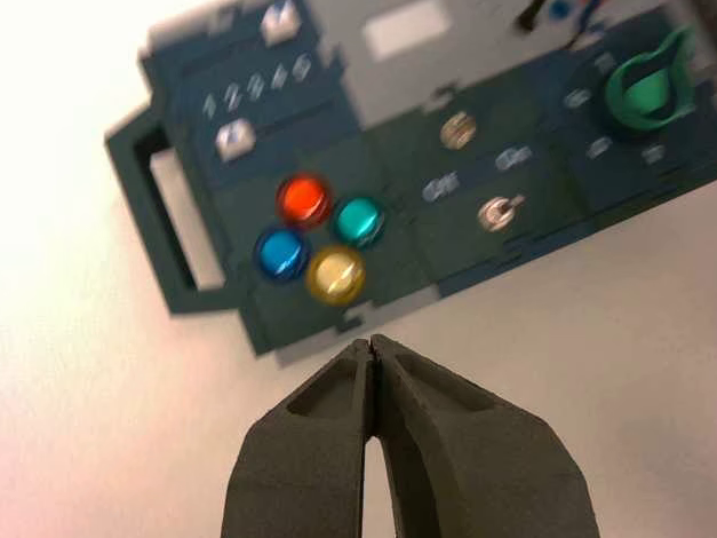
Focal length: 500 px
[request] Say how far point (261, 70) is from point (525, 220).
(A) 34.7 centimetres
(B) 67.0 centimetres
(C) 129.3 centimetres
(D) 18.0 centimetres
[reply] (D) 18.0 centimetres
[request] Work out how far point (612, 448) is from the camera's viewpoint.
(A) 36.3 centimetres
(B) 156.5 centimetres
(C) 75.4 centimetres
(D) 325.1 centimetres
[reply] (A) 36.3 centimetres
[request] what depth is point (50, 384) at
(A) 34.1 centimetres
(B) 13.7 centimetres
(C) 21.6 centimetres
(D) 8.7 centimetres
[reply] (A) 34.1 centimetres
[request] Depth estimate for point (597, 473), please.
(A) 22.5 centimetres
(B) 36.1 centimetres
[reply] (B) 36.1 centimetres
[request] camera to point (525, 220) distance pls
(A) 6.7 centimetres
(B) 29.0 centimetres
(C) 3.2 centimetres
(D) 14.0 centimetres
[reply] (B) 29.0 centimetres
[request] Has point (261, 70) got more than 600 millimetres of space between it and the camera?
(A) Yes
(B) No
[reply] (B) No
